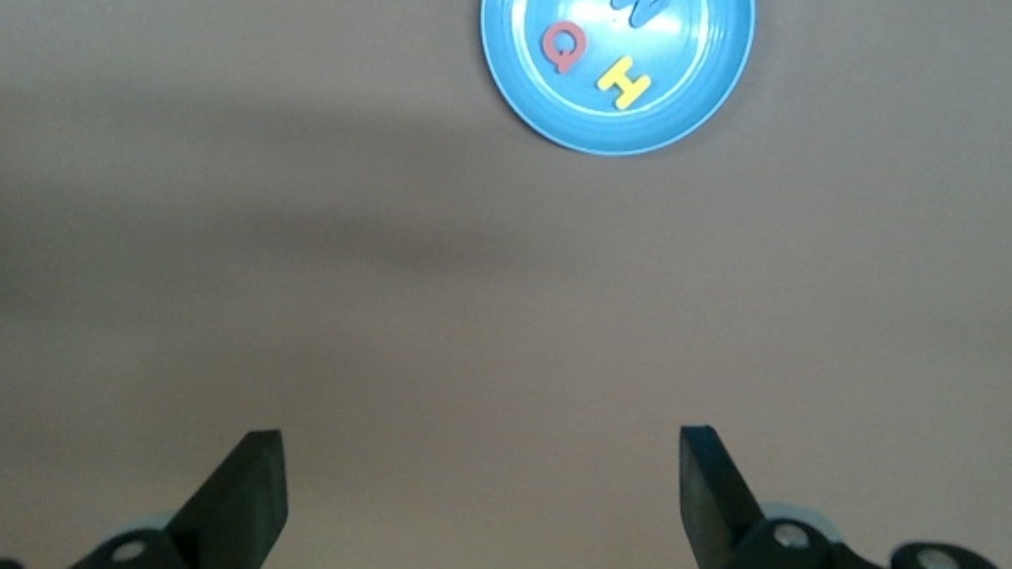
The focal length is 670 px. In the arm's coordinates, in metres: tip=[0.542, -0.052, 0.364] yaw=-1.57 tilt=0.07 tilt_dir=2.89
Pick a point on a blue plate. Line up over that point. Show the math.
Blue plate: at (618, 2)
Going straight down, the gripper lands at: (517, 181)
Gap right in the picture ≈ 0.076 m
Gap up in the picture ≈ 0.135 m
Picture right, in the arm's axes = (cos(yaw), sin(yaw)) = (cos(-1.57), sin(-1.57)) = (0.001, -1.000)
Picture up, in the arm's axes = (-sin(yaw), cos(yaw)) = (1.000, 0.001)
Move = gap right × picture right + gap up × picture up = 0.076 × (0.001, -1.000) + 0.135 × (1.000, 0.001) = (0.135, -0.076) m
Goal = tip + move = (0.542, -0.052) + (0.135, -0.076) = (0.677, -0.128) m
Length of the move = √(0.135² + (-0.076)²) = 0.155 m
Lined up before the move (within 0.02 m)? 0.155 ≥ 0.02, so no
